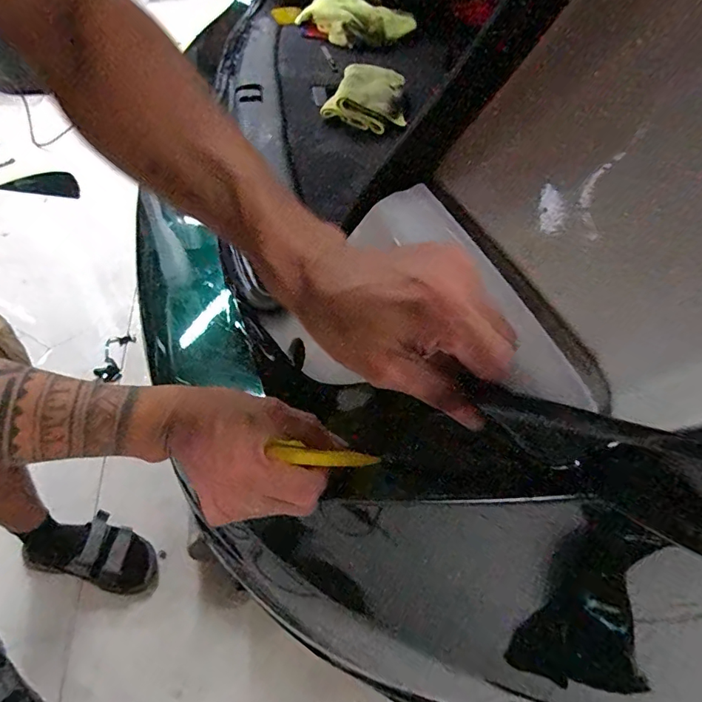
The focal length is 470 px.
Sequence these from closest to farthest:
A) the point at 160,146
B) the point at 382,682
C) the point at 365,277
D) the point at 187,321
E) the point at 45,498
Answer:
the point at 365,277
the point at 160,146
the point at 382,682
the point at 187,321
the point at 45,498

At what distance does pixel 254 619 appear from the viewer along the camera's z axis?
0.895 m

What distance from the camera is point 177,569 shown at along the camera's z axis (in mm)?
917

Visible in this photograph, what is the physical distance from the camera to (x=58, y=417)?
0.892 ft

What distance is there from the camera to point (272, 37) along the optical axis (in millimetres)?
1042

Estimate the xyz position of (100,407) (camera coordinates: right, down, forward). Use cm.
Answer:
(-15.3, 3.5, 28.4)

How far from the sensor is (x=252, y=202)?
0.238 m

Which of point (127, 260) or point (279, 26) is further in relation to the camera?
point (127, 260)

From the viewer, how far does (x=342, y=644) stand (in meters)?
0.454

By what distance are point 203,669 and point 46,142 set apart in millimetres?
2014

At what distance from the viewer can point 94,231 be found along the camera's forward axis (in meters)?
1.745

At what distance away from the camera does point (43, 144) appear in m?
1.848

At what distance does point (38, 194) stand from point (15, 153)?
0.288 metres

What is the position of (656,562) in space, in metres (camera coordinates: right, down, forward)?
(0.202, 0.139, 0.335)

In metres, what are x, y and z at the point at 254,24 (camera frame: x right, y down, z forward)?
(-0.225, -0.759, 1.056)

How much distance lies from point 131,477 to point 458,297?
921mm

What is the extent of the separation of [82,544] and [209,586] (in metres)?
0.249

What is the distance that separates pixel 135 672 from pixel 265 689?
226mm

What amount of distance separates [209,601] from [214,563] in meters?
0.066

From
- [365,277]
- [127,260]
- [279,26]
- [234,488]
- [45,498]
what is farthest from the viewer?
[127,260]

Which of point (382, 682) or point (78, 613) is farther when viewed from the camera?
point (78, 613)

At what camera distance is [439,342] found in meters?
0.210

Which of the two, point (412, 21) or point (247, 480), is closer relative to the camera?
point (247, 480)
